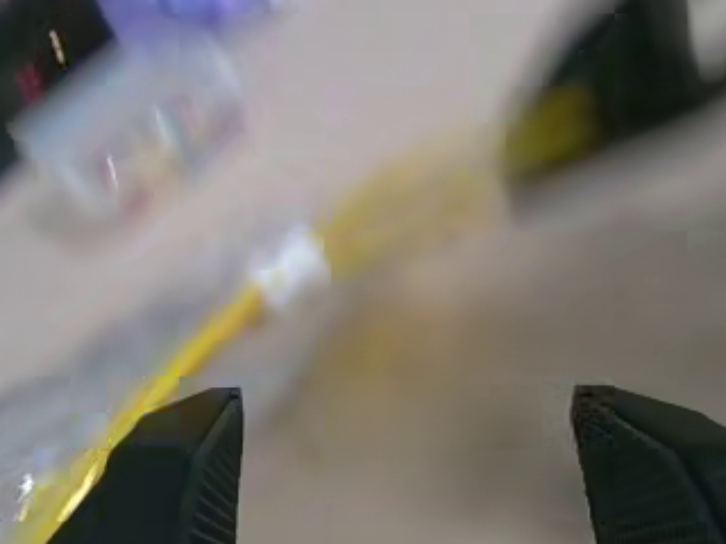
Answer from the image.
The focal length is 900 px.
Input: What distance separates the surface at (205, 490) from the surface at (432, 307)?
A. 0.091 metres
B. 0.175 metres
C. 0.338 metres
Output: B
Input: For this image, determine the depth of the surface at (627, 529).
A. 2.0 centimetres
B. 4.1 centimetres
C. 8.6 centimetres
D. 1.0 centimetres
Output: C
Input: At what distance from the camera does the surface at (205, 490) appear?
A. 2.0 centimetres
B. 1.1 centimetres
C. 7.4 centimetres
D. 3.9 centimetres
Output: C
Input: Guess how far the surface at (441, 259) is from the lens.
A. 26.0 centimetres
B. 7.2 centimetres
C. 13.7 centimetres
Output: A
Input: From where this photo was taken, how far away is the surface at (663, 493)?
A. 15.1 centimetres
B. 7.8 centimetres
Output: B
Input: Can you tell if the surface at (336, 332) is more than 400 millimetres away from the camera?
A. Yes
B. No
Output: B
